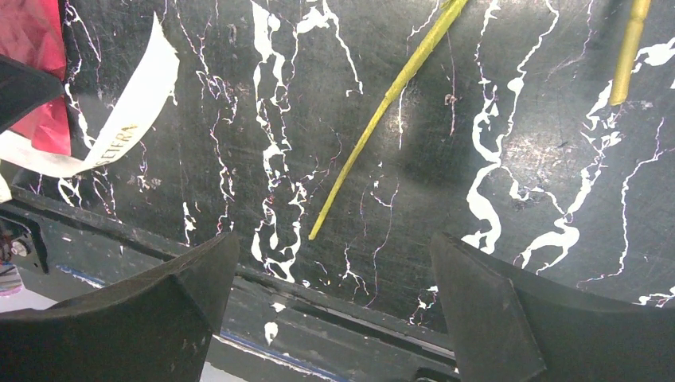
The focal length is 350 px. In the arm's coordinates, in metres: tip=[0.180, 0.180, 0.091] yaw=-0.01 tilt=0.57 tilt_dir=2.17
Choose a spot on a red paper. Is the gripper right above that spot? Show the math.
Red paper: at (31, 40)
Spot straight below the gripper: (367, 174)
Error right in the image ≈ -0.257 m
Error up in the image ≈ 0.078 m
Image right, in the arm's axes = (cos(yaw), sin(yaw)) = (cos(-0.01), sin(-0.01)) = (1.000, -0.010)
Image up, in the arm's axes = (-sin(yaw), cos(yaw)) = (0.010, 1.000)
Move = error right · image right + error up · image up = -0.257 · (1.000, -0.010) + 0.078 · (0.010, 1.000) = (-0.256, 0.081) m
New position = tip + move = (0.180, 0.180) + (-0.256, 0.081) = (-0.076, 0.261) m
Distance to move = √((-0.256)² + 0.081²) = 0.269 m
Lined up (within 0.02 m)? 0.269 ≥ 0.02, so no
